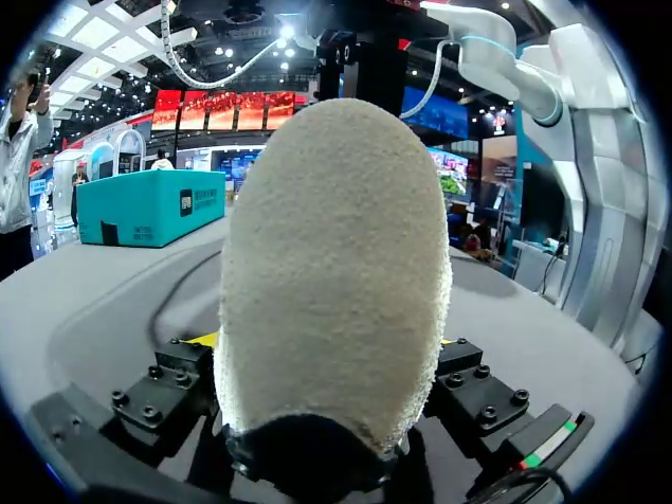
viewer distance to the point at [200, 247] (centimetres): 33.8
camera range to the point at [176, 157] (centimetres): 405.3
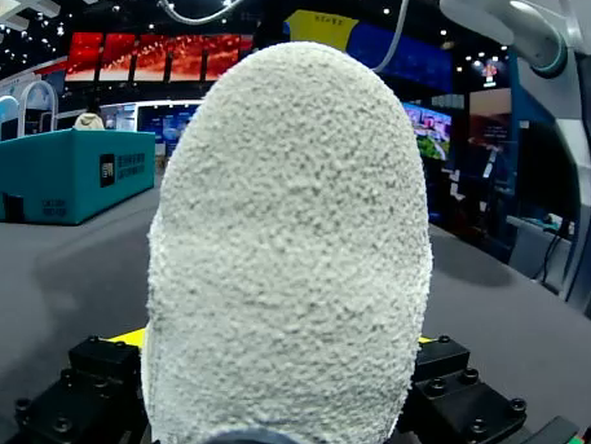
viewer distance to the point at [300, 256] (centimetres): 4.9
camera range to the point at [194, 39] (centimetres): 424.0
